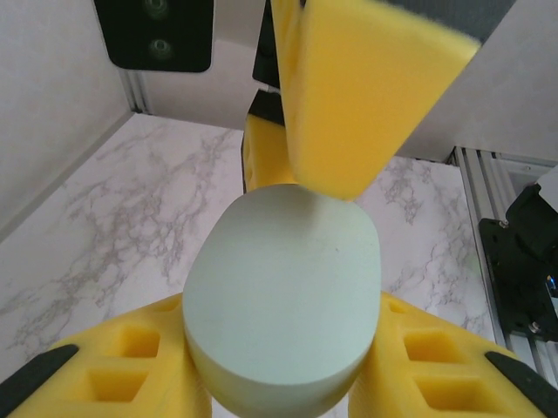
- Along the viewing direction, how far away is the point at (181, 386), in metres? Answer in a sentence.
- Relative to the camera, the point at (181, 386) sits at a depth of 0.056 m.
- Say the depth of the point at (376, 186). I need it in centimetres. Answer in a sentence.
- Looking through the camera, the point at (376, 186) is about 61.7 cm away.
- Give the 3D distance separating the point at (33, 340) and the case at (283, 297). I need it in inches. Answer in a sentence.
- The distance from the point at (33, 340) to the case at (283, 297) is 18.7 in.
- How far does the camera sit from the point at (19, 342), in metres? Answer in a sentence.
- The distance between the lens and the point at (19, 342) is 0.403 m.
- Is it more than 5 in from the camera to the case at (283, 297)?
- No
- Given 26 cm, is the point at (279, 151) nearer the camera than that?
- Yes
